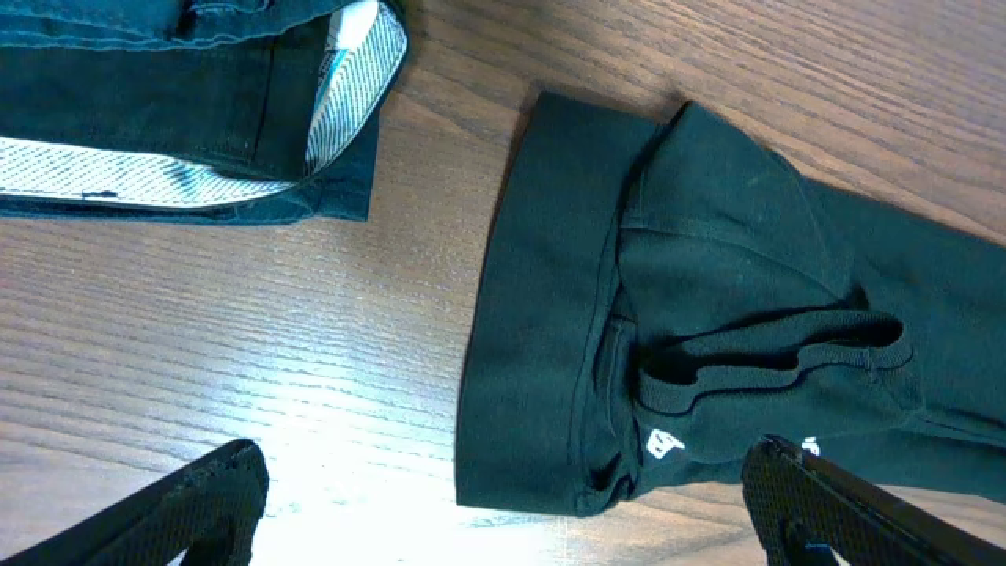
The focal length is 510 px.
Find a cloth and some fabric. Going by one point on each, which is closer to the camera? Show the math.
Cloth: pixel (214, 134), depth ≈ 16.8 cm
Fabric: pixel (725, 305), depth ≈ 26.7 cm
Depths: 16.8 < 26.7
Closer to the camera: cloth
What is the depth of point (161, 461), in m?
0.226
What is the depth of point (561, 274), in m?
0.259
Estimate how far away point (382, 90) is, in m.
0.204
